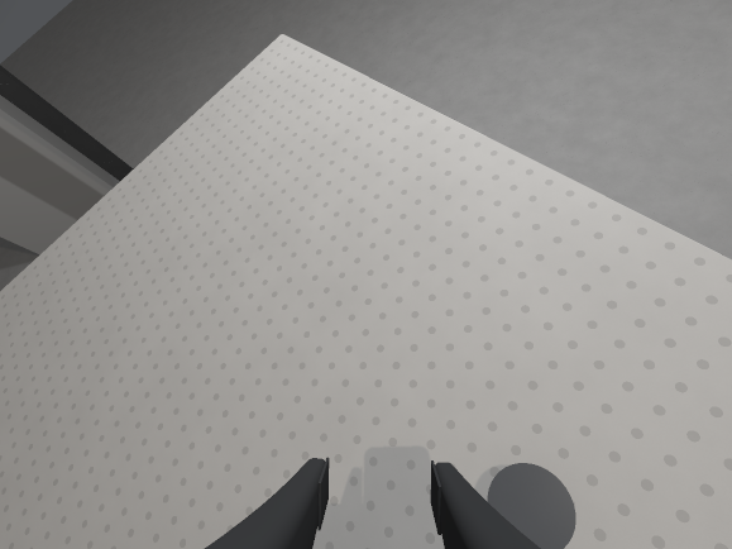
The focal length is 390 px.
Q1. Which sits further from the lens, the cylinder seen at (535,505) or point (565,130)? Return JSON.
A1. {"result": "point (565,130)"}

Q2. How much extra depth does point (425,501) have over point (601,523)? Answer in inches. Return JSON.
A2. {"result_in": 1.3}

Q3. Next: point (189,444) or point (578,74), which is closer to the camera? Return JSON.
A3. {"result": "point (189,444)"}

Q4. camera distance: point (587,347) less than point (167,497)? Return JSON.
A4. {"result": true}

